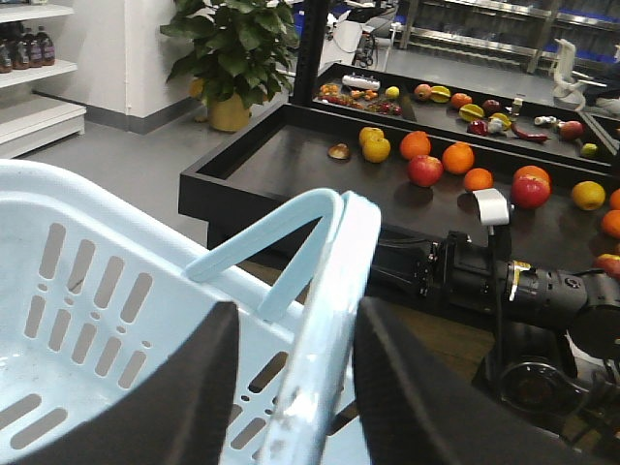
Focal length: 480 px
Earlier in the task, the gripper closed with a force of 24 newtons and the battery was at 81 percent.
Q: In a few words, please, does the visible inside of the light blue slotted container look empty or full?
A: It looks empty.
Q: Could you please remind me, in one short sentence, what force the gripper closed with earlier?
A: The gripper closed with a force of 24 newtons.
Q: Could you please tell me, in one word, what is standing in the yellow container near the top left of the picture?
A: Plant
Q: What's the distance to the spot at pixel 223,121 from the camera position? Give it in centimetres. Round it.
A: 319
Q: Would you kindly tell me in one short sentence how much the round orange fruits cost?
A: I can't tell the price of the fruits from this photo.
